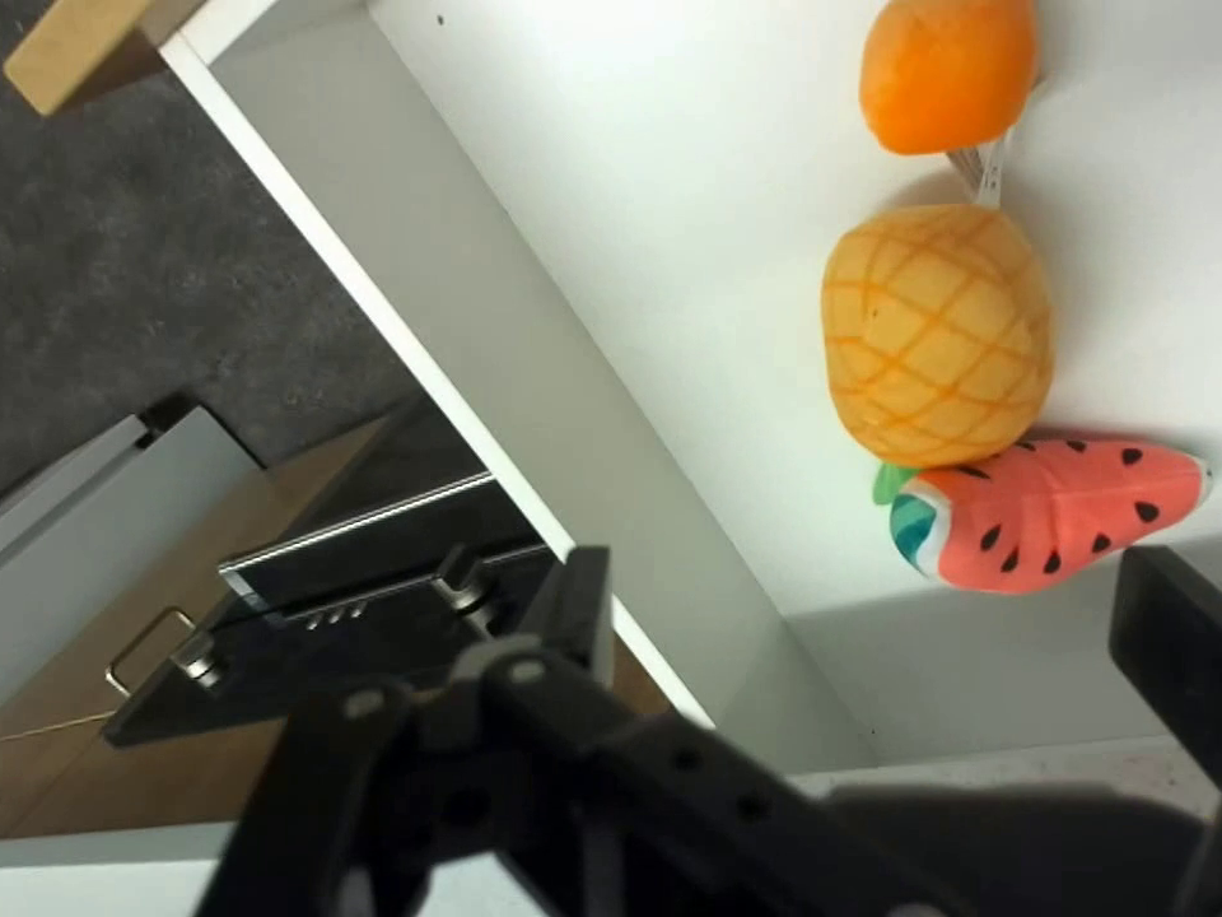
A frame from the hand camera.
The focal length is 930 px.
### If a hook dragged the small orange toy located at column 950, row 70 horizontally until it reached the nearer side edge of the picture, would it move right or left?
right

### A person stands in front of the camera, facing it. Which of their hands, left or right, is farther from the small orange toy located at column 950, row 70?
right

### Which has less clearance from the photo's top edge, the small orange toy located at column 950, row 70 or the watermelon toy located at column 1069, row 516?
the small orange toy

